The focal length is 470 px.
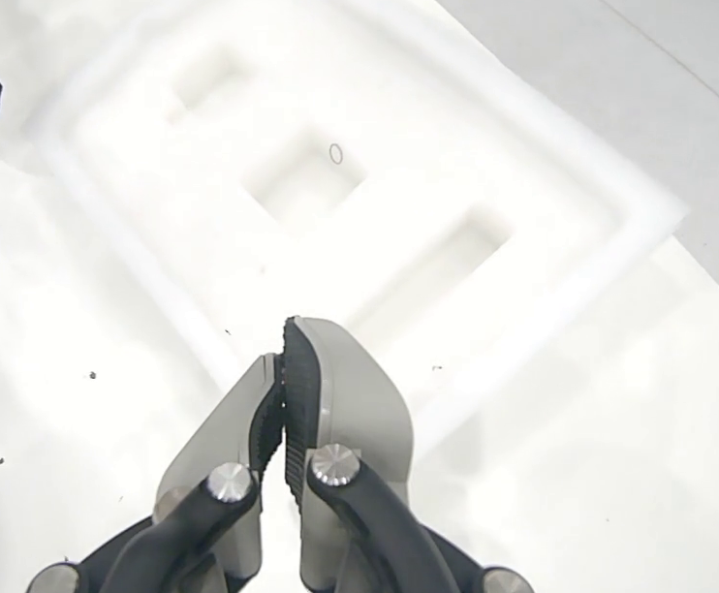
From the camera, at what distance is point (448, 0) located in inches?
44.38

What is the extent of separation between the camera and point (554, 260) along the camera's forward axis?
0.22 metres

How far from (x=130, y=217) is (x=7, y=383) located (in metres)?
0.14

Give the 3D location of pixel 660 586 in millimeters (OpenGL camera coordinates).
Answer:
(135, -128, -200)

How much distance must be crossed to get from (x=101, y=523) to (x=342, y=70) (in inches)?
11.25

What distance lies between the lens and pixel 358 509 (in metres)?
0.07

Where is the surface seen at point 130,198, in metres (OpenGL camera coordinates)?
(-0.133, 0.057, -0.256)

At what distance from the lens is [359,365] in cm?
9.6

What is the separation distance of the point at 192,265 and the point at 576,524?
227 millimetres

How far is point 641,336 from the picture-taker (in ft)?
0.77

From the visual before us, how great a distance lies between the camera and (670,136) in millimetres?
959

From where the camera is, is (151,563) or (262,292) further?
(262,292)

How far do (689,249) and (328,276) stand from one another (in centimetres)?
89.2

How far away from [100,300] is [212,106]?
136 mm

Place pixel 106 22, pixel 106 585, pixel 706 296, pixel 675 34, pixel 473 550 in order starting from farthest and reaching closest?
pixel 675 34 → pixel 106 22 → pixel 706 296 → pixel 473 550 → pixel 106 585

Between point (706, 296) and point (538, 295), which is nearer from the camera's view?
point (538, 295)

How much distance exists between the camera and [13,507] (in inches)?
9.21

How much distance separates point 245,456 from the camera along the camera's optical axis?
0.09 metres

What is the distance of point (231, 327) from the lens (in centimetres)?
22.5

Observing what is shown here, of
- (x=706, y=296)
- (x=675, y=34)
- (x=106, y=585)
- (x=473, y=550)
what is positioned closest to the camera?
(x=106, y=585)

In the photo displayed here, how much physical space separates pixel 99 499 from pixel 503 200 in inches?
10.51

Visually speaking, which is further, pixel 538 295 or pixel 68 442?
pixel 68 442

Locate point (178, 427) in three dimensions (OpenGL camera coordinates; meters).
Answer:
(-0.103, -0.073, -0.242)
